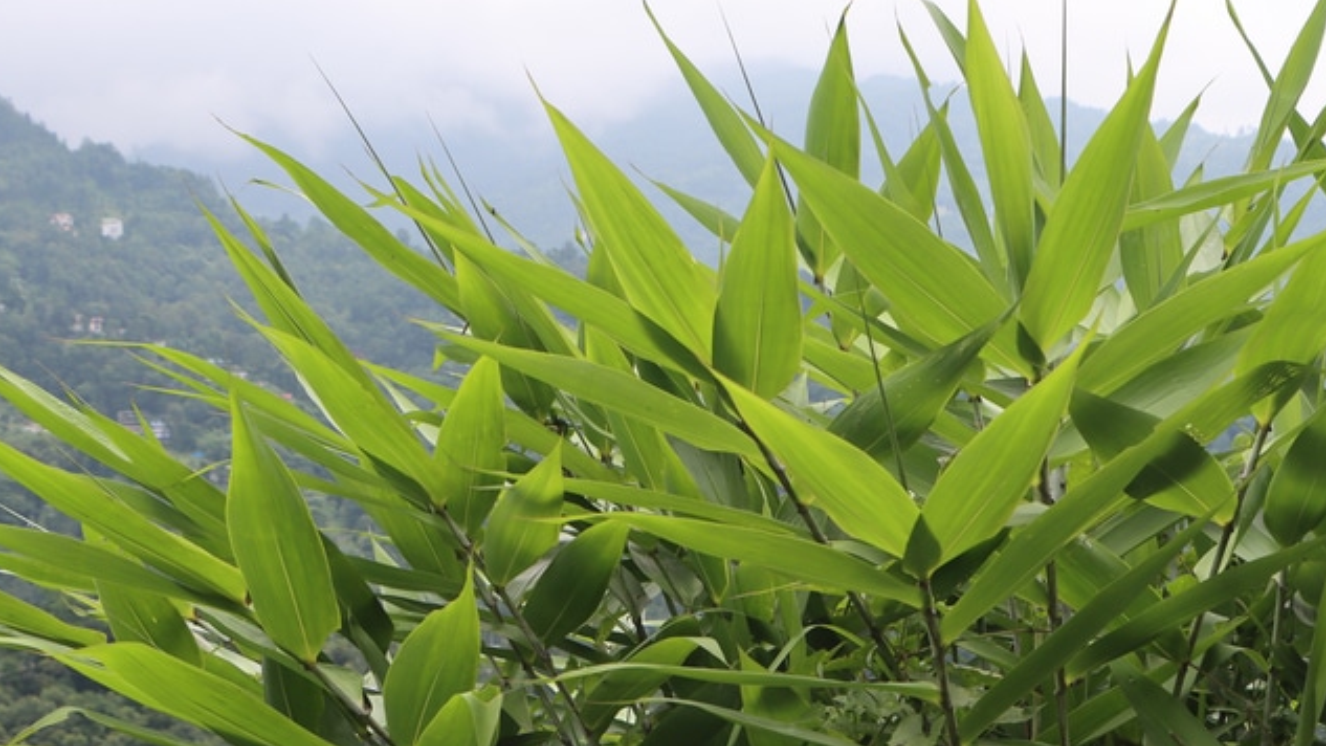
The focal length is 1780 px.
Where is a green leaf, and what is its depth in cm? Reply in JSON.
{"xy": [612, 397], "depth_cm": 112.4}
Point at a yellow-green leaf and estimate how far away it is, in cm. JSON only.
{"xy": [1086, 221], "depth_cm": 111.8}
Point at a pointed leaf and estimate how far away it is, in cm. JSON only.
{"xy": [212, 707], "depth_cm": 107.5}
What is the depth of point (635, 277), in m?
1.133
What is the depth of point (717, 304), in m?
1.144
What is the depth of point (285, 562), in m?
1.149
